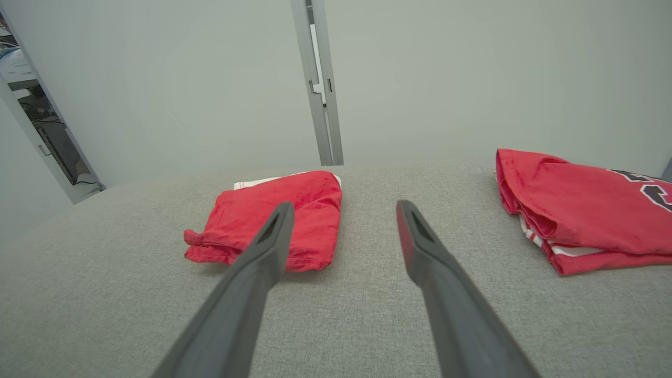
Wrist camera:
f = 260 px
depth at the point at (110, 224): 0.425m
the point at (94, 264)/the point at (587, 137) farther from lens: the point at (587, 137)
range to the point at (337, 147): 0.823m
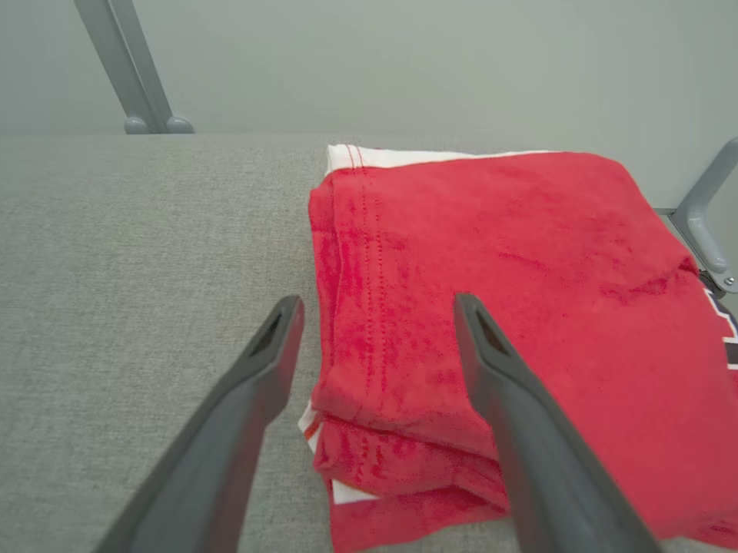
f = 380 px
depth at the point at (98, 342): 0.185m
the point at (400, 465)/the point at (538, 84) farther from lens: the point at (538, 84)
range to the point at (99, 518): 0.140m
